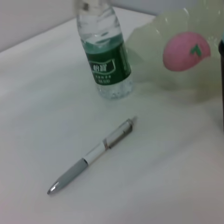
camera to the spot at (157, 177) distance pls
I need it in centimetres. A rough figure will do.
30

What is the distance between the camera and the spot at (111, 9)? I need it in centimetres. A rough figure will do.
38

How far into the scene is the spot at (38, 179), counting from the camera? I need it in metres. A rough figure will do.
0.35

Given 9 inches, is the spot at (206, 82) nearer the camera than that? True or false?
false

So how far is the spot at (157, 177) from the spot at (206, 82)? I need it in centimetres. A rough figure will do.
16

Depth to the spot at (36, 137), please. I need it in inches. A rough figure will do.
16

